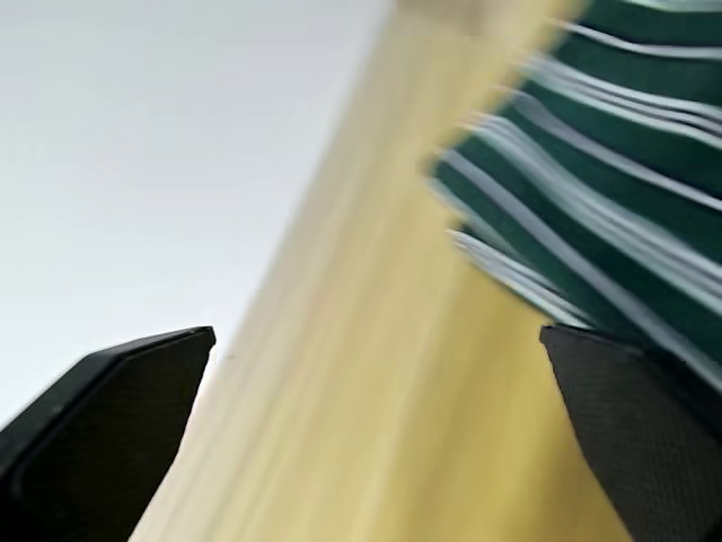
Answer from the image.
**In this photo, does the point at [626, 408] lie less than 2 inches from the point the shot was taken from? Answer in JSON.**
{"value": false}

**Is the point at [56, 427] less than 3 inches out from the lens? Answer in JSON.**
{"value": true}

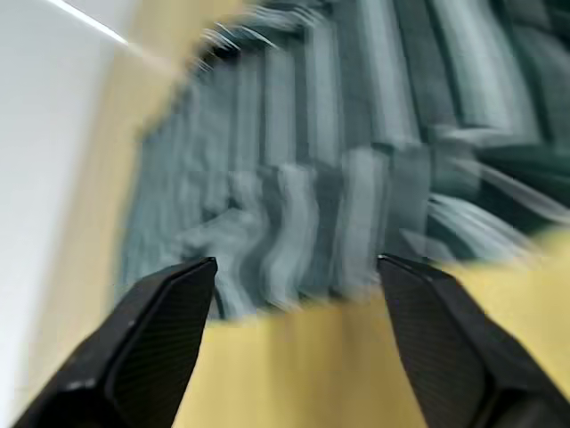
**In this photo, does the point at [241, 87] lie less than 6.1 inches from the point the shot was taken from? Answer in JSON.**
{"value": false}

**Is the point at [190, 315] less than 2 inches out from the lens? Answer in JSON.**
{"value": false}

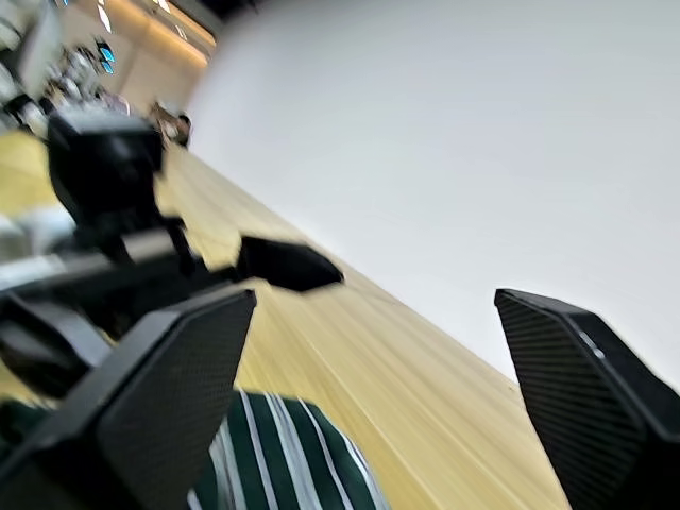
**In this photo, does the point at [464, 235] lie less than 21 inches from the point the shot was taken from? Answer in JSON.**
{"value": false}

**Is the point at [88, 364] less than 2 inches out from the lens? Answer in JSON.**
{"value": false}

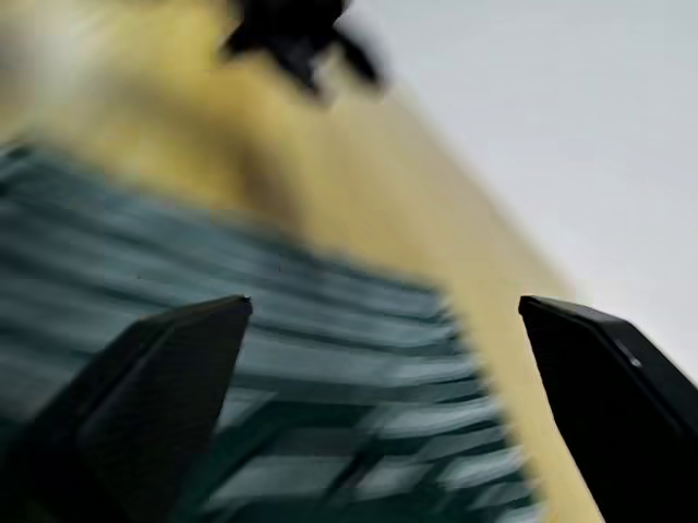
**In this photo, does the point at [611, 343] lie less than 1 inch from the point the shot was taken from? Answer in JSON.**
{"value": false}

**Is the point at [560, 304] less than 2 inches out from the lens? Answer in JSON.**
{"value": false}

